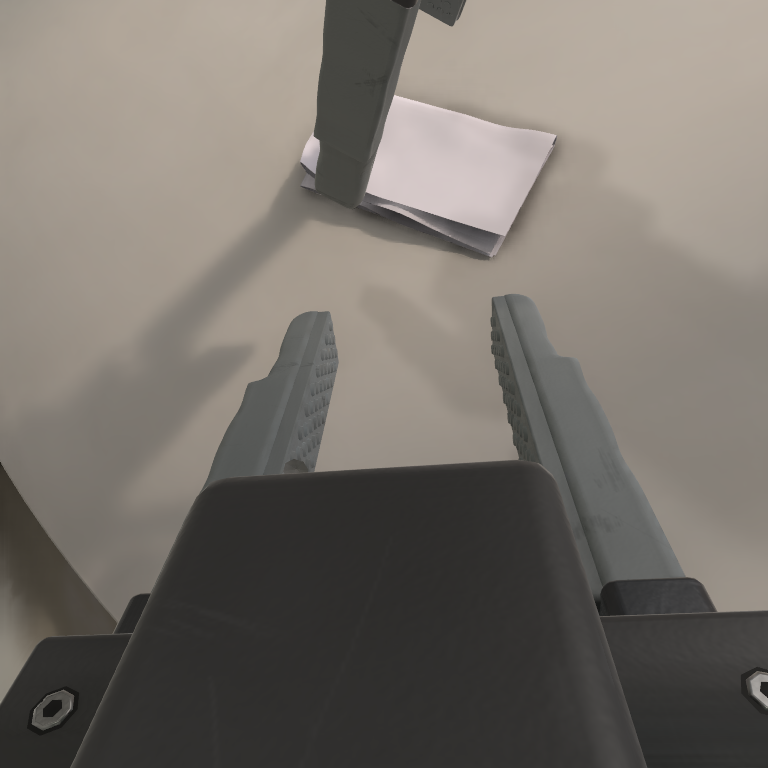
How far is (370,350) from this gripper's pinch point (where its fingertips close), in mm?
91

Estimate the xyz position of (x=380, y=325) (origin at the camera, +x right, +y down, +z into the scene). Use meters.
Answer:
(-0.002, -0.025, 0.259)

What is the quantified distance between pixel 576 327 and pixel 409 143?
0.382 ft

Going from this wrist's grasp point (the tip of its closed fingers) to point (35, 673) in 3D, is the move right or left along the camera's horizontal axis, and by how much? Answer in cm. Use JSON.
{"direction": "left", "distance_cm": 4.5}

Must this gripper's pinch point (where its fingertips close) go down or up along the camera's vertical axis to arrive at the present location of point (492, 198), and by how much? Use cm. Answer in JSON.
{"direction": "up", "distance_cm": 6.3}

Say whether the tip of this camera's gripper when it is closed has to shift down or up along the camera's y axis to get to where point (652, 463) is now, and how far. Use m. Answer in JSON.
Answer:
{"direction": "down", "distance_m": 0.043}

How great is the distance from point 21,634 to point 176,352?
158 millimetres

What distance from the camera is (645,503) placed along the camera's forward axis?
8.8 centimetres

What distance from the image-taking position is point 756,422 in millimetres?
202

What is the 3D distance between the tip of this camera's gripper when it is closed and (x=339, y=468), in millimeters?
97

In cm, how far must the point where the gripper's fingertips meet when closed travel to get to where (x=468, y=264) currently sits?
9.7

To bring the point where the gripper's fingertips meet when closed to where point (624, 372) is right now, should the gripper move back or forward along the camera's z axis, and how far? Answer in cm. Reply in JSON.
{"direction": "forward", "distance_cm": 5.3}

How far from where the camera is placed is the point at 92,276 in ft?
1.070

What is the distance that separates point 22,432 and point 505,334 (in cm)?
27.8

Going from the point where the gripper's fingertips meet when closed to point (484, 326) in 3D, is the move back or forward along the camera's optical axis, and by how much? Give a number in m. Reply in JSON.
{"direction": "forward", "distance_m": 0.076}

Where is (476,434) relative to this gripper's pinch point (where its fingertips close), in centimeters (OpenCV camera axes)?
(2.8, 3.5, 6.4)

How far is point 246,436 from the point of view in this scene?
11.4 centimetres

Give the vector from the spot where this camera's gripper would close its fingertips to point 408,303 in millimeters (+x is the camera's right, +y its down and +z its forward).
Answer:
(3, -20, 90)

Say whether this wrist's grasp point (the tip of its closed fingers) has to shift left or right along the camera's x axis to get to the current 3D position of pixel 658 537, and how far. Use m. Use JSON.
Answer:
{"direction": "right", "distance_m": 0.030}

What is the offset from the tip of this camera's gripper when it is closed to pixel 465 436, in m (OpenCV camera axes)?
(0.024, 0.036, 0.065)
